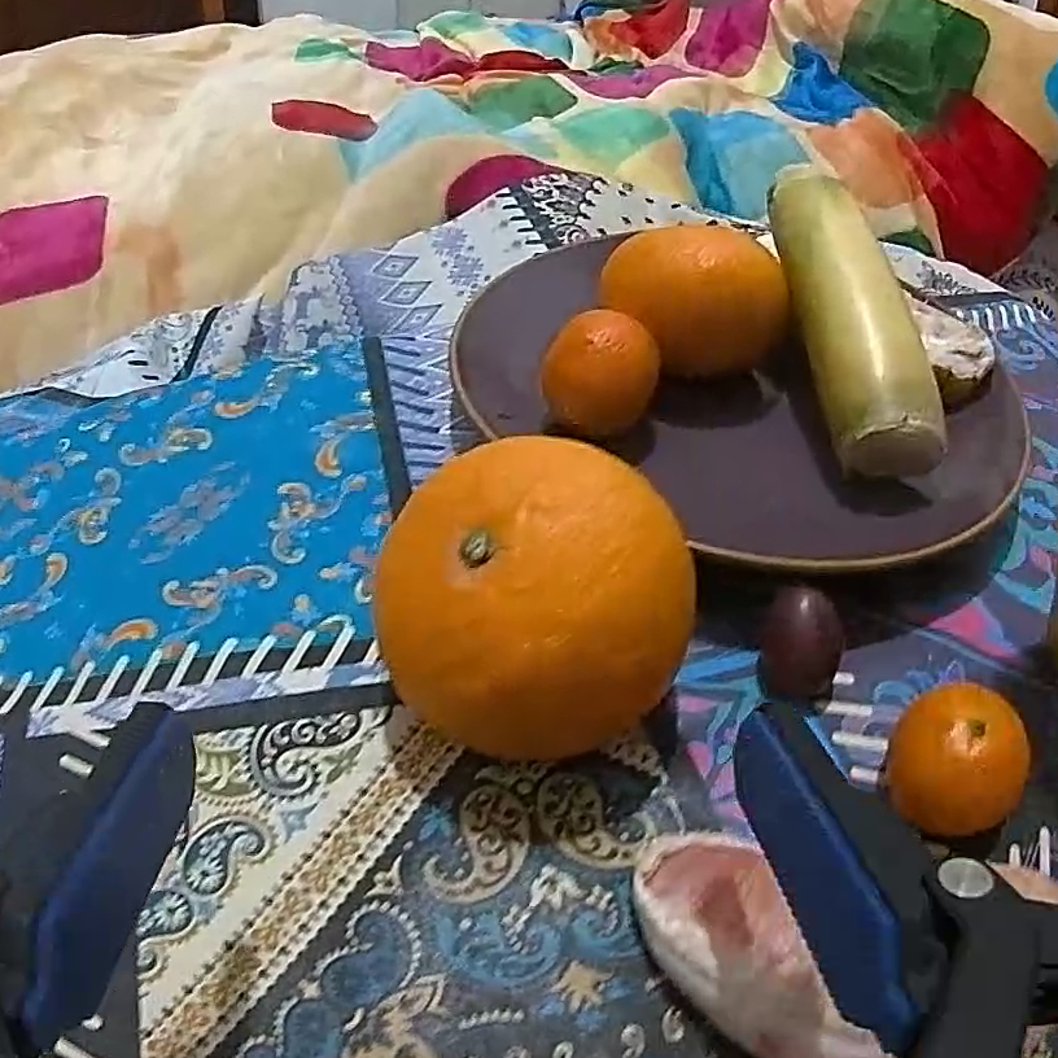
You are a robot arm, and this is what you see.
Prompt: What does the large orange seen at (532, 585) measure across?
Response: Something like 62 millimeters.

Prompt: Estimate depth: the dark plate seen at (740, 457).
Response: It's roughly 231 millimeters from the lens.

